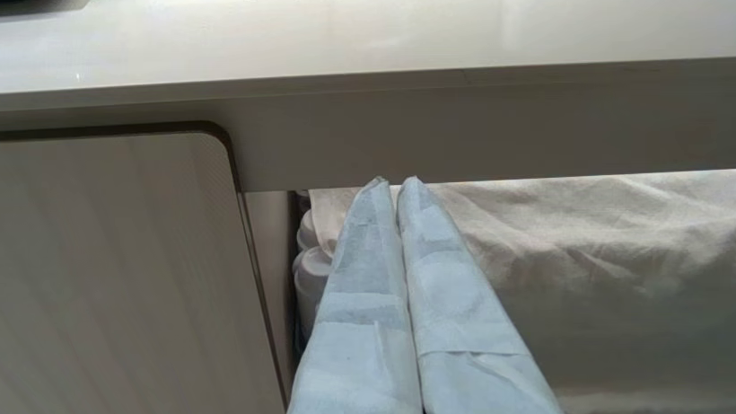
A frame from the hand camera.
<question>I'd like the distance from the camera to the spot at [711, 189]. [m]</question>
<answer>approx. 0.754 m</answer>
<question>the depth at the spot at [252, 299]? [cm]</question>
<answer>approx. 53.3 cm</answer>
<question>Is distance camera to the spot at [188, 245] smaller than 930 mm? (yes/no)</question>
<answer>yes</answer>
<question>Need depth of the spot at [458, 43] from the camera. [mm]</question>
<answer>approx. 432 mm</answer>
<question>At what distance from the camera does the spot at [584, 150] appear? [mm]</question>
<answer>approx. 461 mm</answer>
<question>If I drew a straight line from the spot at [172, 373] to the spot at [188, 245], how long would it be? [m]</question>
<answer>approx. 0.199 m</answer>
